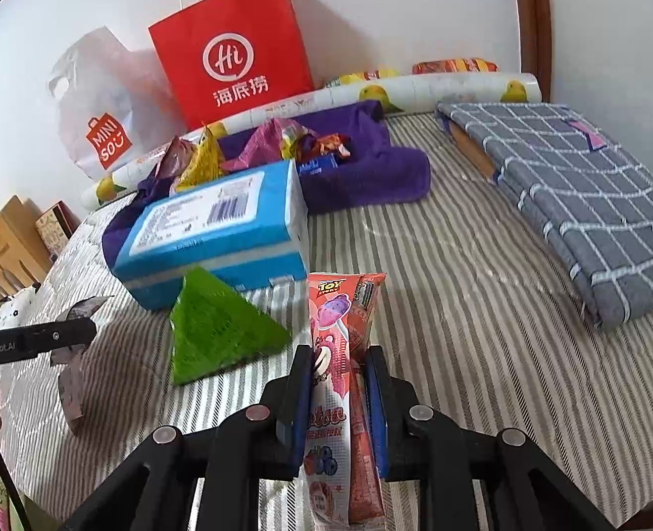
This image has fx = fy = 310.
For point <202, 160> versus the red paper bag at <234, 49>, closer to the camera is point <202, 160>.
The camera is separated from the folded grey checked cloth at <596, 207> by 6.8 inches.
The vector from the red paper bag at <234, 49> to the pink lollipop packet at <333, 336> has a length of 18.6 inches.
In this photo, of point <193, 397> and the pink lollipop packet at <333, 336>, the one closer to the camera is the pink lollipop packet at <333, 336>.
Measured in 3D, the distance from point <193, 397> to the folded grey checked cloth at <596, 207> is 13.2 inches.
